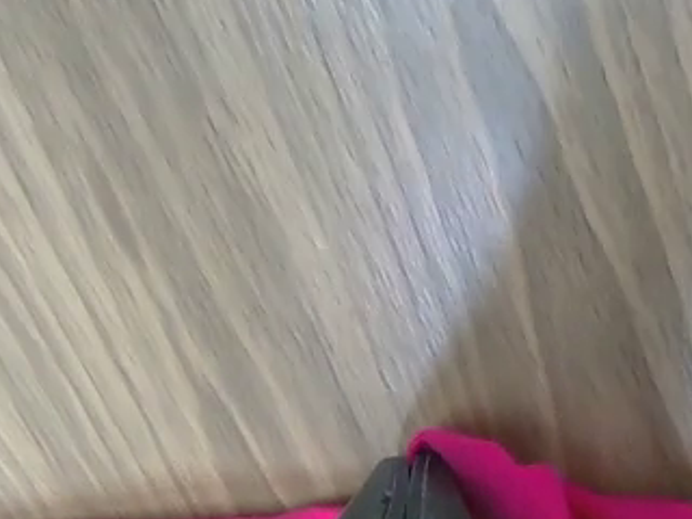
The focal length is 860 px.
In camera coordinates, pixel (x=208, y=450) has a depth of 167 mm.
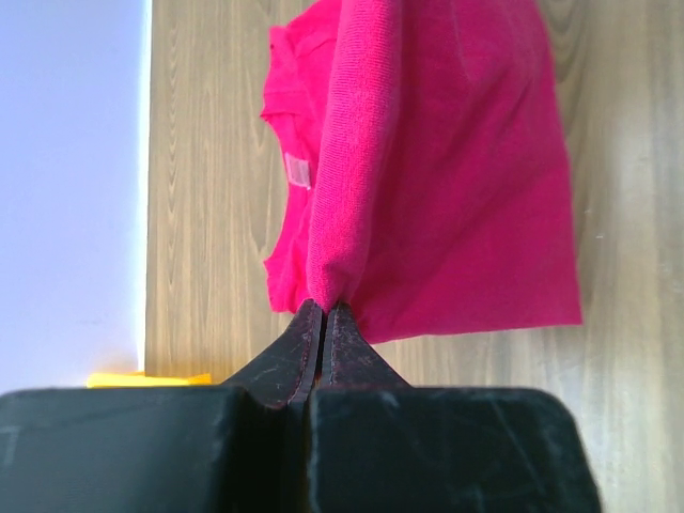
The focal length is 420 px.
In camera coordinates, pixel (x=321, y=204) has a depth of 133 mm.
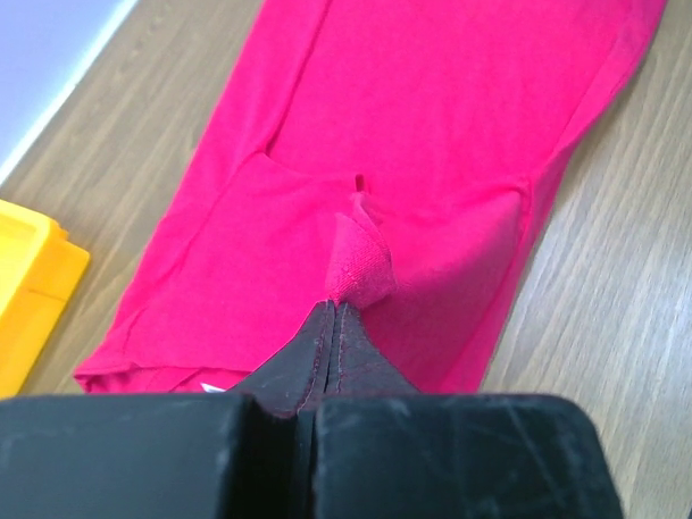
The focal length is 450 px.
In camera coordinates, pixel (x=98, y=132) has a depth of 505 mm.
